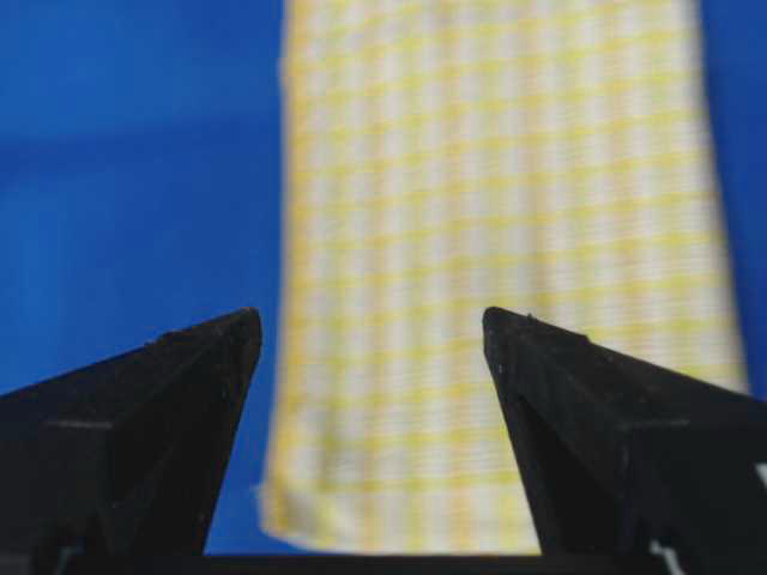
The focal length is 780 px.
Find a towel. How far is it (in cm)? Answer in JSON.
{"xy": [505, 238], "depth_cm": 24.8}
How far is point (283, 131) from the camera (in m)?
0.278
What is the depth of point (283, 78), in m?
0.283
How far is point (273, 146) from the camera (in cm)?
27.8
